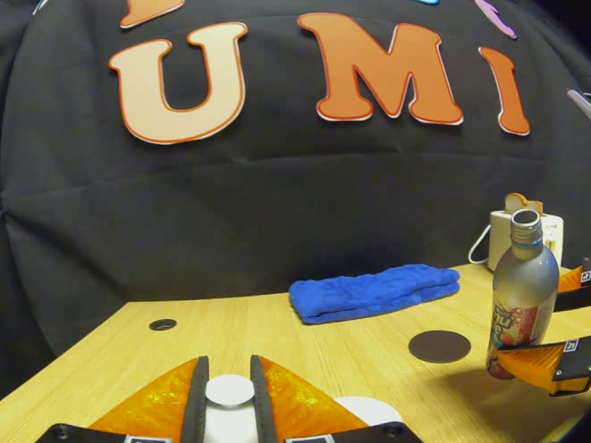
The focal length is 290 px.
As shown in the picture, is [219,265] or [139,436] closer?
[139,436]

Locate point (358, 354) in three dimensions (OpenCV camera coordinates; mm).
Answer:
(103, 214, 373)

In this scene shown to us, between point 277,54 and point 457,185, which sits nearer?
point 277,54

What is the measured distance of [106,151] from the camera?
52.4cm

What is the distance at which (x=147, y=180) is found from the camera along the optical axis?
1.830 feet

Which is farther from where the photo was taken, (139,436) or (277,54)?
(277,54)

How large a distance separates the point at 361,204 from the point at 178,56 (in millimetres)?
564

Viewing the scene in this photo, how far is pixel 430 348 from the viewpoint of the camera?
34.9cm

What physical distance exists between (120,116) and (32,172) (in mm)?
267

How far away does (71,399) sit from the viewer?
0.203m

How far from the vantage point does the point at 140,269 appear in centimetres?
59.0

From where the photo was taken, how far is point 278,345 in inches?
16.43

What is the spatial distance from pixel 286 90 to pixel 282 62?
0.081 metres

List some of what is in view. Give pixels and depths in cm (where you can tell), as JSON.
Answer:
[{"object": "bottle", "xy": [522, 293]}, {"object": "dark round coaster", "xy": [439, 346], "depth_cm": 35.1}, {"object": "wooden table", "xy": [275, 334], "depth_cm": 45.6}, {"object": "folded blue towel", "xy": [372, 291], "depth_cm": 55.9}, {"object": "white teacup lid", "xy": [230, 430], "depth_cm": 7.8}]

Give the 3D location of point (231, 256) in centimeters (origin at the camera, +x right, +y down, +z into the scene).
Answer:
(-14.4, 9.0, 62.7)

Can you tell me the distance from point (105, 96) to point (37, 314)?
0.655 meters

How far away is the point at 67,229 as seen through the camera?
20.01 inches

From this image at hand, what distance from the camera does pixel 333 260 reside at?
0.655m
